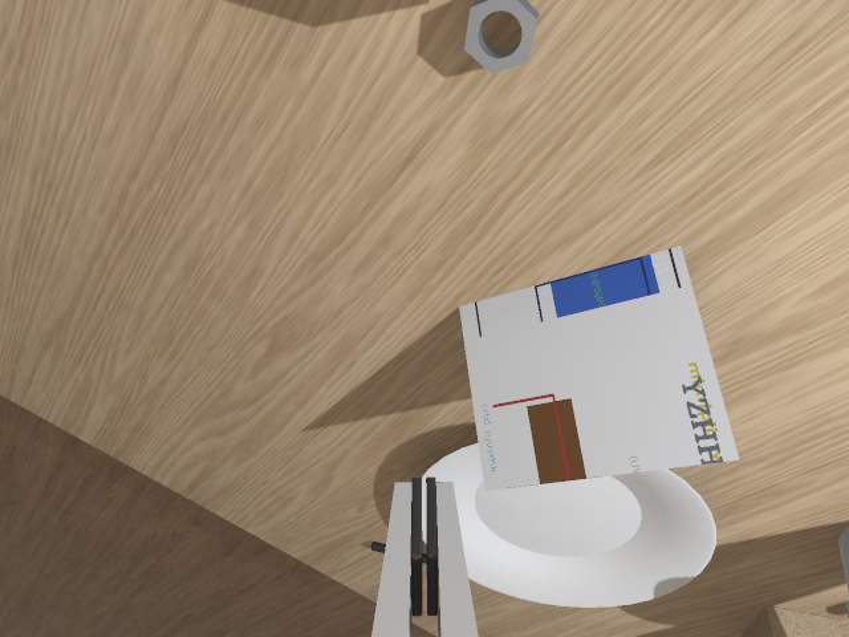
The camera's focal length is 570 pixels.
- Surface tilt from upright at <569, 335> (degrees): 38°
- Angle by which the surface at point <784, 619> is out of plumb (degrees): 0°
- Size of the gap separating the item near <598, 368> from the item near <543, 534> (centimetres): 2.5 cm
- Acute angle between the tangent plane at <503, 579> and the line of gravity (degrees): 67°
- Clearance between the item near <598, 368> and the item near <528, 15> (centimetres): 10.9 cm
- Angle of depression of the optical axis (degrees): 50°
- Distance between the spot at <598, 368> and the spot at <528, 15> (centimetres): 15.8 cm
